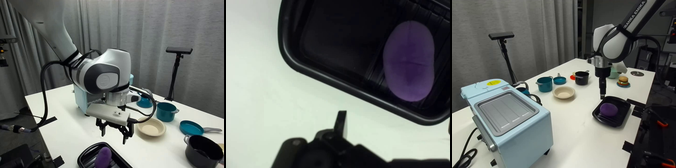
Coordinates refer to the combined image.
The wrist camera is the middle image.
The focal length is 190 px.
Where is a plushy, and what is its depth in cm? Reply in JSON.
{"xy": [409, 62], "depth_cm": 19.3}
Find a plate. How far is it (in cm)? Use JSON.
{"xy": [346, 41], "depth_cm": 25.2}
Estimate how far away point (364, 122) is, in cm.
28.4
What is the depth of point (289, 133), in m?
0.287
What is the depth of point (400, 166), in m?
0.087
